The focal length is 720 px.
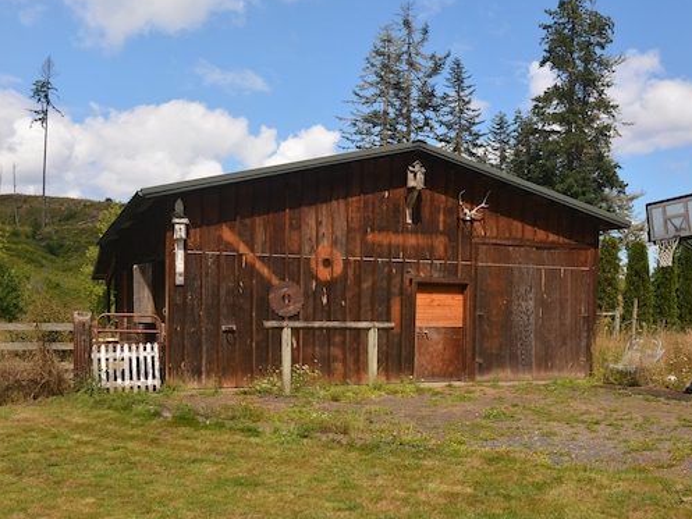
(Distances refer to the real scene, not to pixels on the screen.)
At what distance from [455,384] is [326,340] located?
9.07 ft

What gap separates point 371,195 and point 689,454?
7799mm

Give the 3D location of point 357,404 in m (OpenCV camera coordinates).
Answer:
(0.18, 2.30, 11.40)

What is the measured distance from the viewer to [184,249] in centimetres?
1254

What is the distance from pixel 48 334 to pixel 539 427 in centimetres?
813

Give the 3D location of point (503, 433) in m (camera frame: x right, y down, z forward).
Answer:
(1.98, 2.19, 9.01)

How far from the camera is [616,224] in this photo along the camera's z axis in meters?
15.3

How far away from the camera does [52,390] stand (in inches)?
458

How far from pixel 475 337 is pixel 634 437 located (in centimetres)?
593

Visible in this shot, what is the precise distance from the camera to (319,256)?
44.7 feet

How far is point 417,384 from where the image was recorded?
45.2ft

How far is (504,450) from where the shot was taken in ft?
26.1

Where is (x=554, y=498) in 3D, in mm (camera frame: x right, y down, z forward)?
(1805, 2069, 6177)

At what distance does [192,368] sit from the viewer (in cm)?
1260

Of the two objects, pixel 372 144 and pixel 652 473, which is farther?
pixel 372 144

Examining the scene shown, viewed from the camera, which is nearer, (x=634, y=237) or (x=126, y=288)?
(x=126, y=288)

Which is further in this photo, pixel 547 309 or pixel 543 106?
pixel 543 106

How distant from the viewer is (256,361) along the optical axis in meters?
13.0

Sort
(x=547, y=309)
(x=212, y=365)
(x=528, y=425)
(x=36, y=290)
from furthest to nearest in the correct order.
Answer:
(x=36, y=290), (x=547, y=309), (x=212, y=365), (x=528, y=425)

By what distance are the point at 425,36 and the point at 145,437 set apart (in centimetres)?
4116

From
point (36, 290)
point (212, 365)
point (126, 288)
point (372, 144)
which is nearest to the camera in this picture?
point (212, 365)

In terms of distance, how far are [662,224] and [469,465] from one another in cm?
894

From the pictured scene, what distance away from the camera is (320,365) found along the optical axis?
13421 millimetres
